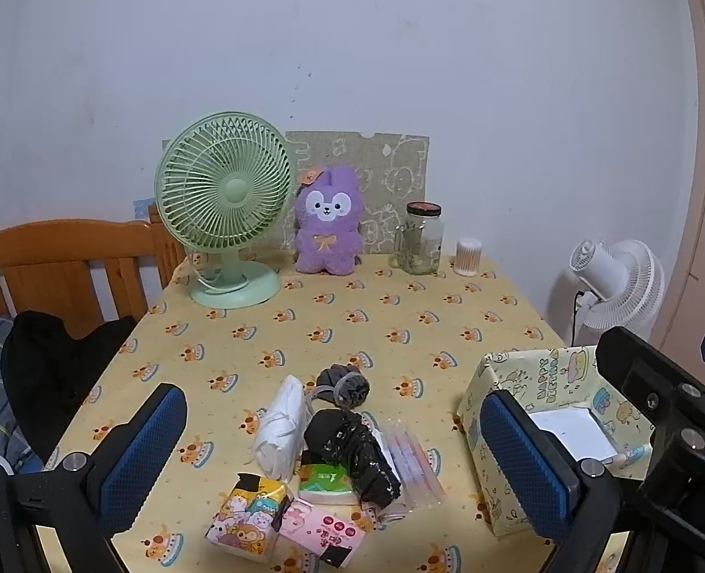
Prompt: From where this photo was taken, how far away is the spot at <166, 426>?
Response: 9.0 cm

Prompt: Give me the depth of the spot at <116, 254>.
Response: 72.3 cm

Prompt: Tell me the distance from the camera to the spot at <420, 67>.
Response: 65.3 cm

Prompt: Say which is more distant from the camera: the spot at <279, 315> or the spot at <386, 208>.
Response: The spot at <386, 208>

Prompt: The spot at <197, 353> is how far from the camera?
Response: 46.3 cm

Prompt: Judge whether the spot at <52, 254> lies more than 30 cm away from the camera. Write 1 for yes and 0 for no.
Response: 1

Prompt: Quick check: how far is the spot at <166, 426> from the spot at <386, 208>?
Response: 74.2 cm

